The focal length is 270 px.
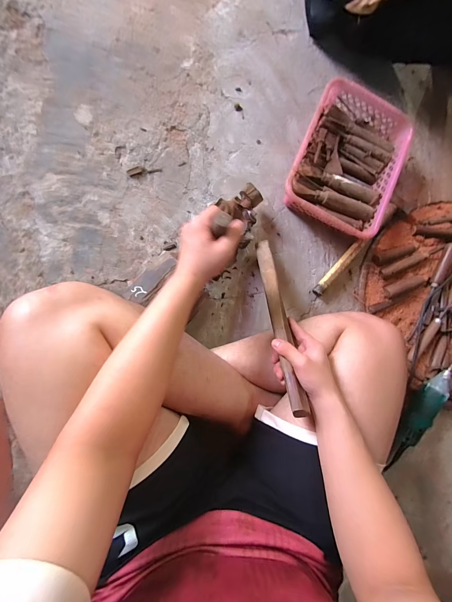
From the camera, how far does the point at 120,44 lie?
0.605m

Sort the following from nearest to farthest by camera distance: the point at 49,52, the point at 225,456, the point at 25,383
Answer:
the point at 25,383 < the point at 225,456 < the point at 49,52

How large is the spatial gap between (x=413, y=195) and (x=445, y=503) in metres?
0.743

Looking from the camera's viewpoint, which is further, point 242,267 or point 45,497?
point 242,267

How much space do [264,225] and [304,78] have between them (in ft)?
1.207

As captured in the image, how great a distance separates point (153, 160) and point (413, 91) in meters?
0.671

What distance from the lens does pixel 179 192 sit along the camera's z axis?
2.013 ft

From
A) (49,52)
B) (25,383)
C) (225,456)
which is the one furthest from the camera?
(49,52)

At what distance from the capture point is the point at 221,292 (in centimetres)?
60.7

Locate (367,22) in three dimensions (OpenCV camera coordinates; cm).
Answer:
(30.6, -60.3, 58.1)

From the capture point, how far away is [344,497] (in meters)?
0.354

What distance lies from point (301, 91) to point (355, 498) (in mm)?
807

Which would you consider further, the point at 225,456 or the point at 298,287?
the point at 298,287

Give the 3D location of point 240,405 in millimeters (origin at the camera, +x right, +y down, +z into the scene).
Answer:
(25, 184, 470)

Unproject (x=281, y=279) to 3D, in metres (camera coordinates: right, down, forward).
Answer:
(0.132, -0.050, 0.631)

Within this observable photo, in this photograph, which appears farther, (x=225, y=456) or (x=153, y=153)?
(x=153, y=153)

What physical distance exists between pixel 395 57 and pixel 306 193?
14.80 inches

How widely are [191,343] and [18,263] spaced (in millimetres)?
430

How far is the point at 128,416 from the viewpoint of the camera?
28.9 centimetres

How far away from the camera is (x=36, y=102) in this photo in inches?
23.13

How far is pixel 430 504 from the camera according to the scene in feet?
2.065

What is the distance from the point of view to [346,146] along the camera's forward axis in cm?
62.0

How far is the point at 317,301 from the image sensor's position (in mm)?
641
